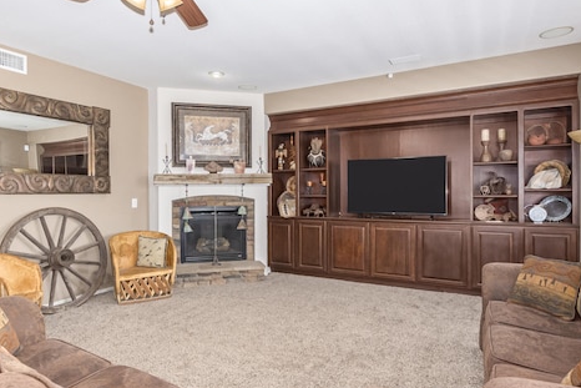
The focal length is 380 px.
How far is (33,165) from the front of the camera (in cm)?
383

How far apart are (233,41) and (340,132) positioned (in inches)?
92.5

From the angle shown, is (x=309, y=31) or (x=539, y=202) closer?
(x=309, y=31)

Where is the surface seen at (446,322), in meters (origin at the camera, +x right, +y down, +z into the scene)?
(1.40, 1.15, 3.44)

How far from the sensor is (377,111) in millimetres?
4948

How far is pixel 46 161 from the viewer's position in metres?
3.96

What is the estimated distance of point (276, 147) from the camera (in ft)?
19.0

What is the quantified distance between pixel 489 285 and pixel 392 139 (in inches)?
115

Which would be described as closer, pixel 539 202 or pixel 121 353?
pixel 121 353

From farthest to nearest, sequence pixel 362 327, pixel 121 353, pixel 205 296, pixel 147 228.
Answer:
pixel 147 228 → pixel 205 296 → pixel 362 327 → pixel 121 353

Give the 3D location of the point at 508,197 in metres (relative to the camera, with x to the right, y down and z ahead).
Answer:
(2.51, 0.04, 4.46)

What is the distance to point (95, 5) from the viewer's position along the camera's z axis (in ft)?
9.45

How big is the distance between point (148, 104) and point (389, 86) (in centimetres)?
323

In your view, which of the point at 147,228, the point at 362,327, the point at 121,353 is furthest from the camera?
the point at 147,228

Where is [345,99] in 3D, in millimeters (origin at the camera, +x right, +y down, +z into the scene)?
(730, -1257, 5035)

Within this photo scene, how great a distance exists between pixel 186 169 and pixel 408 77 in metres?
3.11

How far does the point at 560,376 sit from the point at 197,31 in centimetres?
345

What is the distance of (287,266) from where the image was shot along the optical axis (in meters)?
5.49

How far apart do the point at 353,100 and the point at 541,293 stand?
3.31m

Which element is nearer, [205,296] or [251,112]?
[205,296]

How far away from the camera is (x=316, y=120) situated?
537 centimetres

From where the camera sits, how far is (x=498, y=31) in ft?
11.5

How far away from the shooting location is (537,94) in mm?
4140
